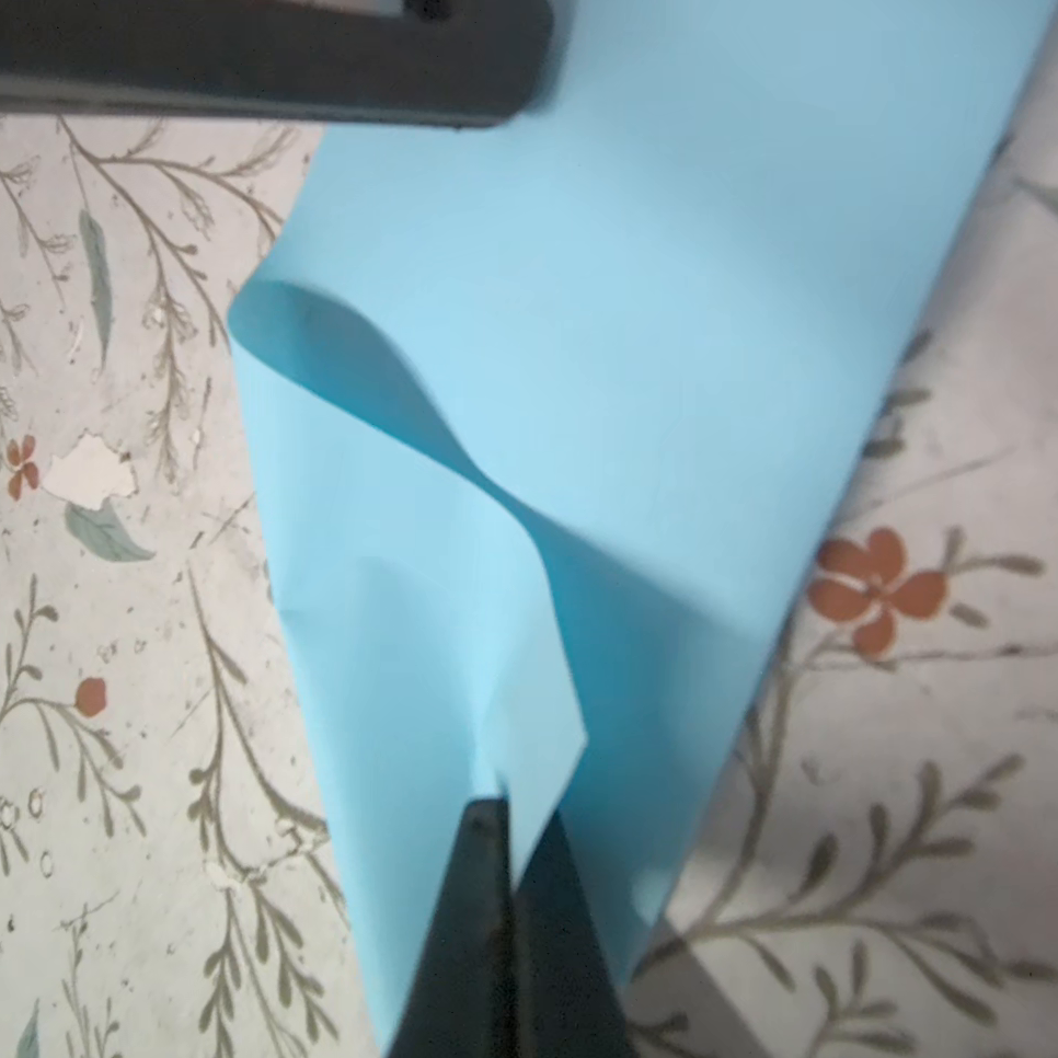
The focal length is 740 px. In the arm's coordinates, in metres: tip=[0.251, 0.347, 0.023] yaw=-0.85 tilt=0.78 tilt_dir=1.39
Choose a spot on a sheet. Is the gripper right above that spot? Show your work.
Sheet: at (606, 298)
Spot straight below the gripper: (530, 828)
Offset right in the picture ≈ 0.016 m
Offset up in the picture ≈ 0.065 m
Picture right, in the arm's axes = (cos(yaw), sin(yaw)) = (cos(-0.85), sin(-0.85)) = (0.660, -0.751)
Picture up, in the arm's axes = (-sin(yaw), cos(yaw)) = (0.751, 0.660)
Move = offset right * picture right + offset up * picture up = 0.016 * (0.660, -0.751) + 0.065 * (0.751, 0.660) = (0.059, 0.031) m
New position = tip + move = (0.251, 0.347) + (0.059, 0.031) = (0.310, 0.378) m
Length of the move = sqrt(0.059^2 + 0.031^2) = 0.067 m
Lined up (within 0.02 m)? 0.067 >= 0.02, so no
